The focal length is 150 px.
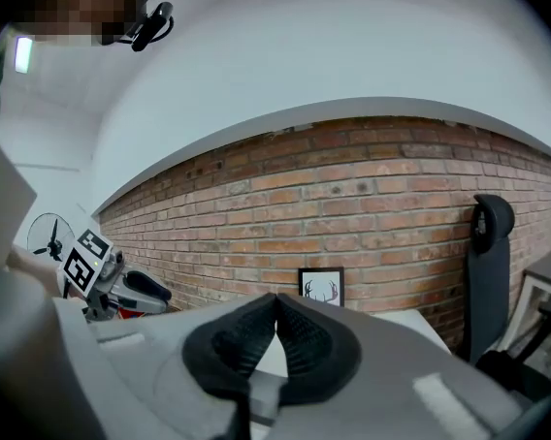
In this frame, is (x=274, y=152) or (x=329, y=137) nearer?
(x=329, y=137)

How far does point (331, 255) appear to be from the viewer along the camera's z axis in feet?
1.52

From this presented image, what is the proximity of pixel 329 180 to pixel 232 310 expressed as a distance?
0.47m

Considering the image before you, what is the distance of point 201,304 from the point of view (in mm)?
663

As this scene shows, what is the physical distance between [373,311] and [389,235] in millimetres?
279

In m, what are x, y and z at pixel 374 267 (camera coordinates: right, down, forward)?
(0.329, 0.157, 0.418)

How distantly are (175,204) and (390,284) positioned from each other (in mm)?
1014

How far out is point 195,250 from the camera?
2.135 feet

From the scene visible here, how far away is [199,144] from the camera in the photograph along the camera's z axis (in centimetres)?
48.4

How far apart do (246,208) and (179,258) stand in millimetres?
490

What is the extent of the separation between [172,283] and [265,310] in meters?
0.94

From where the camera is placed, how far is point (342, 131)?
43.2 cm

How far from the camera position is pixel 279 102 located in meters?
0.35

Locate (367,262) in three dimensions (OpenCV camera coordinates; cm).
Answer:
(30.1, 14.0, 42.6)

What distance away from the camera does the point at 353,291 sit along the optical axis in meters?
0.44

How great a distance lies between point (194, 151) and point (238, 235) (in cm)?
39.3

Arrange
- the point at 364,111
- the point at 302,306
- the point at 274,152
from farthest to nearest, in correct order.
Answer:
the point at 274,152 → the point at 364,111 → the point at 302,306

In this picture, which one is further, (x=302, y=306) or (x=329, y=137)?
(x=329, y=137)

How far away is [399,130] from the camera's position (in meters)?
0.37

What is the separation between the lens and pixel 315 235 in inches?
18.84

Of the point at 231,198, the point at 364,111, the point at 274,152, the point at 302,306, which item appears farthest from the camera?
the point at 231,198

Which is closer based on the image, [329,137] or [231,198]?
[329,137]

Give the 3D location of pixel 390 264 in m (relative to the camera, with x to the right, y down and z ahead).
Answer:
(0.380, 0.147, 0.401)
